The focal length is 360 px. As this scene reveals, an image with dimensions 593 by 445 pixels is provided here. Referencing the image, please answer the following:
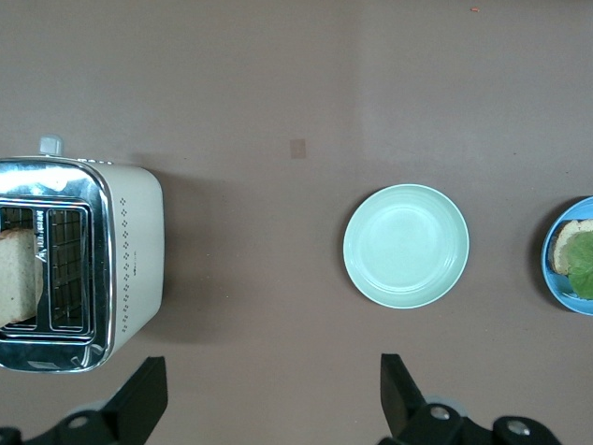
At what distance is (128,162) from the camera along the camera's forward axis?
571 mm

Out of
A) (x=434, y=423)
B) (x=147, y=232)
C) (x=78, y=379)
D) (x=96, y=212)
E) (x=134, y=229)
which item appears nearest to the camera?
(x=434, y=423)

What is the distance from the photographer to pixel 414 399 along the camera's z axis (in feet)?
0.374

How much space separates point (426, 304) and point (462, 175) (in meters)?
0.216

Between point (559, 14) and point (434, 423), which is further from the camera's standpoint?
point (559, 14)

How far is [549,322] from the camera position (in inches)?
23.86

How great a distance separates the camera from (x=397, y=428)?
4.55 inches

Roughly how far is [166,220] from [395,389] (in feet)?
1.711

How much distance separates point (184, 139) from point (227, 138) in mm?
67

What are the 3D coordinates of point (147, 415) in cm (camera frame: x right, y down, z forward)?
(-5.4, 7.0, 13.0)

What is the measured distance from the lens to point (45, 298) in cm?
40.6

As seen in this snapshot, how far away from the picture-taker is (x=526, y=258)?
1.951ft

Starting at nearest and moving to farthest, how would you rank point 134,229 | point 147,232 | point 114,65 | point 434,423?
point 434,423
point 134,229
point 147,232
point 114,65

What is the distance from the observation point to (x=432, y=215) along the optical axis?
1.886ft

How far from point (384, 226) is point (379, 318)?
6.11 inches

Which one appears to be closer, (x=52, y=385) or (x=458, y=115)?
(x=458, y=115)

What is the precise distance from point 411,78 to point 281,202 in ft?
0.917

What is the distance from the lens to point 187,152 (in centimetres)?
57.0

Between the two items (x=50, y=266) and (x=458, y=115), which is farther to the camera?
(x=458, y=115)

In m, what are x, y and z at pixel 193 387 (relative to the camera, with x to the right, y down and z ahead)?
(-0.176, 0.281, 0.611)

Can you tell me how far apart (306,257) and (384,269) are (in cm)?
12.9

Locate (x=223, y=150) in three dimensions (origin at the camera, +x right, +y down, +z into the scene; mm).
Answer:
(-115, -114, 571)

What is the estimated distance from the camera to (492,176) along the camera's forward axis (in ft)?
1.903
